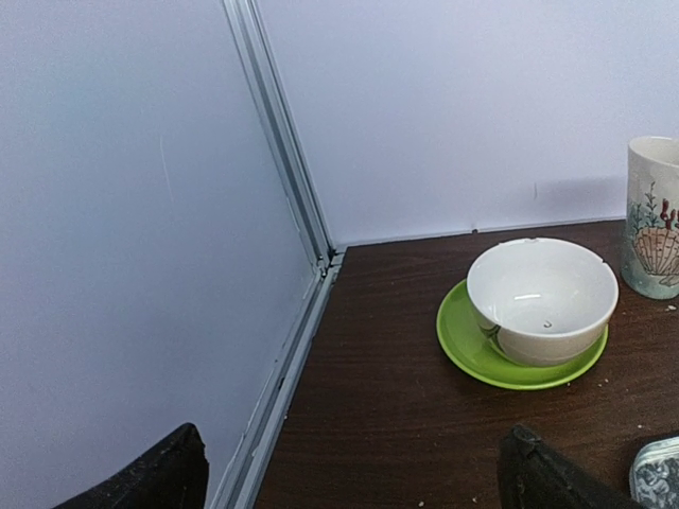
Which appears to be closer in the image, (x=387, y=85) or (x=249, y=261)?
(x=249, y=261)

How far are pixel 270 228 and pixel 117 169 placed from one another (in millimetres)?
220

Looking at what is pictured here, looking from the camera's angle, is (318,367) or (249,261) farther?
(249,261)

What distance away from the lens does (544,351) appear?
0.20m

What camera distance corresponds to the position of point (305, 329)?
14.86 inches

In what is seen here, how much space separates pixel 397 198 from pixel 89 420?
0.42 m

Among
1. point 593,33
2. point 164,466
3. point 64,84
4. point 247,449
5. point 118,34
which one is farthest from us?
point 593,33

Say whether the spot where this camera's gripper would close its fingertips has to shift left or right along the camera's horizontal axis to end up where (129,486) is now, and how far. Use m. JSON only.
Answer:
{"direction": "left", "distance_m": 0.048}

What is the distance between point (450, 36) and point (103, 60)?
1.165 feet

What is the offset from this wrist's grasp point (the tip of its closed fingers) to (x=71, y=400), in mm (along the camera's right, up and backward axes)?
(-161, -25, -60)

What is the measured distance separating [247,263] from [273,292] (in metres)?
0.06

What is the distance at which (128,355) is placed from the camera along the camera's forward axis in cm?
20.3

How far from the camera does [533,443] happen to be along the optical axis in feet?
0.25

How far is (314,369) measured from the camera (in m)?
0.32

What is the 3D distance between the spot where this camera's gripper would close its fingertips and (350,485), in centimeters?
15.4

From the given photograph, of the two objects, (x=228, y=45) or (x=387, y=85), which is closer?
(x=228, y=45)

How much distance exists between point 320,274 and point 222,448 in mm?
285

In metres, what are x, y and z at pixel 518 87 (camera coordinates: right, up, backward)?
(0.203, 0.213, -0.358)

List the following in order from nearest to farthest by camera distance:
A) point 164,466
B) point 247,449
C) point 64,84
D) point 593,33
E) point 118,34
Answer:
point 164,466, point 64,84, point 118,34, point 247,449, point 593,33

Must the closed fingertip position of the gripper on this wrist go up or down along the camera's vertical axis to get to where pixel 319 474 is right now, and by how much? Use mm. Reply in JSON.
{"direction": "down", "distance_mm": 96}

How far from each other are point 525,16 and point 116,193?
0.45 meters

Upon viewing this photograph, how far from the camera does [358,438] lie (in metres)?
0.24

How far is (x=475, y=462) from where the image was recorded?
0.666 feet

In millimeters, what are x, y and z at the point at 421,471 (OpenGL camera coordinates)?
(49, -138, -209)

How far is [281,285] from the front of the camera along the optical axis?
428mm

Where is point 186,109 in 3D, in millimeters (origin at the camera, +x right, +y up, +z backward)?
(-146, 140, -279)

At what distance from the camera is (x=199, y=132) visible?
29.8 cm
